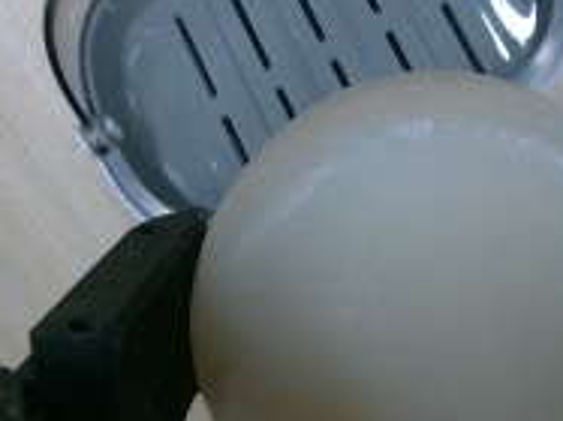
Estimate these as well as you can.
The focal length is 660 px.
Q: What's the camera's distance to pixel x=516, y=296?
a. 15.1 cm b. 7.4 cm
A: b
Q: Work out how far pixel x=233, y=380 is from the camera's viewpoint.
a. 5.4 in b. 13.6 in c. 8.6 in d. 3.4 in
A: d
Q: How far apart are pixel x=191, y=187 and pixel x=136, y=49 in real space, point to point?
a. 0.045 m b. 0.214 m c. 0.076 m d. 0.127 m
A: a
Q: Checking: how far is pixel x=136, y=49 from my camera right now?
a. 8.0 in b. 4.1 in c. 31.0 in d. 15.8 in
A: a
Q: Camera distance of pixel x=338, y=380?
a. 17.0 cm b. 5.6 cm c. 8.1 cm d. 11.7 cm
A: c
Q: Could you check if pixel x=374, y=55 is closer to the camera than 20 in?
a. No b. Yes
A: b
